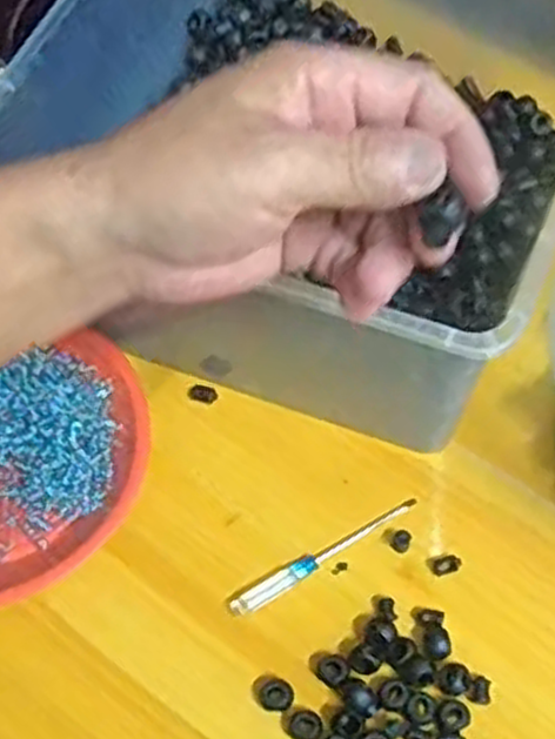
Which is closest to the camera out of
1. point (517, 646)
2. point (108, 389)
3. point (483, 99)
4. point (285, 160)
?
point (285, 160)

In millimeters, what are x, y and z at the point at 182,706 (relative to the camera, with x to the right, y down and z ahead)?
(-54, 188, 477)

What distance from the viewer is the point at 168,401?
0.573 metres

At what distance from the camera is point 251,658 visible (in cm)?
48.1

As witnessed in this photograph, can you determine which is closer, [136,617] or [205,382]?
[136,617]

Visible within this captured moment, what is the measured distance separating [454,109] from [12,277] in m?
0.164

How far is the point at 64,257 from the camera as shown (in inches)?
13.03

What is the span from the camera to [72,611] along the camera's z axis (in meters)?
0.505

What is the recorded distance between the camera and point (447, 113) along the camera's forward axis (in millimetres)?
327

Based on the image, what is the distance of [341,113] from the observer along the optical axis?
0.328 meters

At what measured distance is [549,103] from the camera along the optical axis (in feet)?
2.064

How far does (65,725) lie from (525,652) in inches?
10.36

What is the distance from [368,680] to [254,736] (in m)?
0.070

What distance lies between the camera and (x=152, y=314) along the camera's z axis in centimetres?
59.1

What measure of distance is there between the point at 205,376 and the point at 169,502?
0.091 meters

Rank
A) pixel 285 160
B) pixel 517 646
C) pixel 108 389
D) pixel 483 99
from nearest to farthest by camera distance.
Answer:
1. pixel 285 160
2. pixel 517 646
3. pixel 108 389
4. pixel 483 99

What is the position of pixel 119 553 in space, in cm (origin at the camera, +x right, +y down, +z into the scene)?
(-9.2, 10.8, 51.4)

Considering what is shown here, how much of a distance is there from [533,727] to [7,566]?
31.2cm

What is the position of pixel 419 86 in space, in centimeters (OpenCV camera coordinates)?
(4.9, -9.3, 32.7)

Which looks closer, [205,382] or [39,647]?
[39,647]

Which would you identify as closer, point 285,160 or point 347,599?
point 285,160

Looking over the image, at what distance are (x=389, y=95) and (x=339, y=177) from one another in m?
0.039

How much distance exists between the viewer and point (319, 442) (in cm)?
55.6
